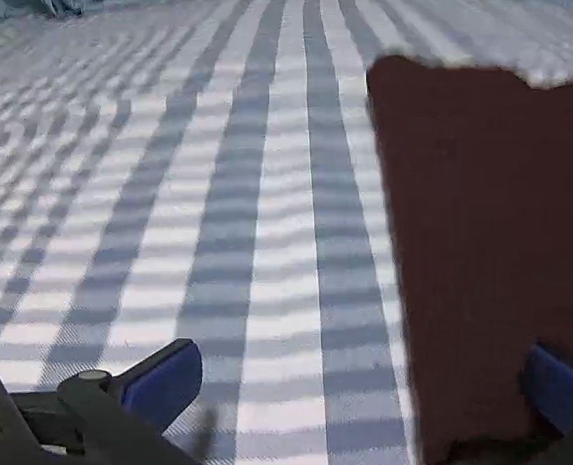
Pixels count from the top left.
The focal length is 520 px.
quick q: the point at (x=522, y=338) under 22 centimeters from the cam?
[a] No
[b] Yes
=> [b] Yes
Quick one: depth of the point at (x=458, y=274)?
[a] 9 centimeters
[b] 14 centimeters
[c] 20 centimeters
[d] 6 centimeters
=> [c] 20 centimeters
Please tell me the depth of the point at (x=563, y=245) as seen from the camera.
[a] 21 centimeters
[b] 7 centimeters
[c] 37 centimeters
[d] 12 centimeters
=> [a] 21 centimeters
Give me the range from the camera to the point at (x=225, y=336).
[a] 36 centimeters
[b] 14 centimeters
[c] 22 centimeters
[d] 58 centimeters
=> [c] 22 centimeters
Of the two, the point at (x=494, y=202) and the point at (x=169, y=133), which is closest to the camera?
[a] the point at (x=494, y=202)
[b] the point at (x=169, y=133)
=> [a] the point at (x=494, y=202)
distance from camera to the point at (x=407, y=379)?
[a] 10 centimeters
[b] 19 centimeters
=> [b] 19 centimeters
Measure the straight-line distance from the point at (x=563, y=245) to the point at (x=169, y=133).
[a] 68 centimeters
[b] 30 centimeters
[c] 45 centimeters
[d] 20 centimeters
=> [b] 30 centimeters
